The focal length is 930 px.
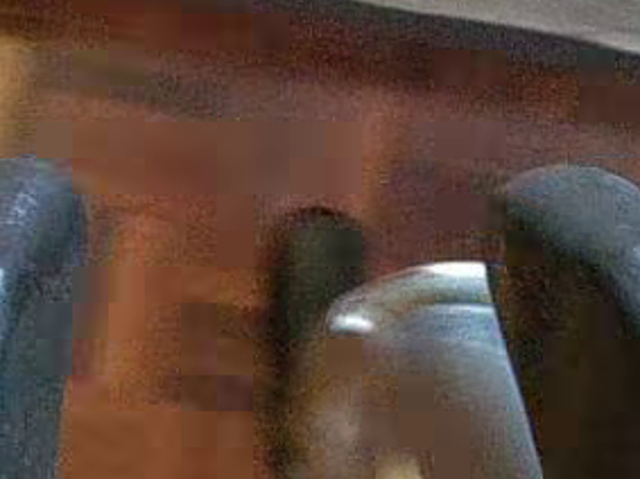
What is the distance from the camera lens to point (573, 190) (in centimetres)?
9.3

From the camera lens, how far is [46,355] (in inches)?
3.06

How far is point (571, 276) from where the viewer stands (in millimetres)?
86

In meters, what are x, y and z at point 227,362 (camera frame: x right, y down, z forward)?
(-0.070, 0.088, 0.661)

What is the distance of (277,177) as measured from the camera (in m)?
0.656

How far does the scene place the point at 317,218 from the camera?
0.654m

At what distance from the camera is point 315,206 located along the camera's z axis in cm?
66.3

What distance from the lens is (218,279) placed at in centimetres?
65.4

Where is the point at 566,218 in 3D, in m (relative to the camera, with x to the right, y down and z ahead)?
(0.023, -0.002, 0.089)

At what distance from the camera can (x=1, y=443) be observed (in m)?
0.064

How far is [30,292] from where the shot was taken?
7.3 centimetres

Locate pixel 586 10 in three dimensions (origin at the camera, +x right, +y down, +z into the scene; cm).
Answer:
(11.7, -10.3, 40.9)

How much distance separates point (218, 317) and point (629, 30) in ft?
1.156
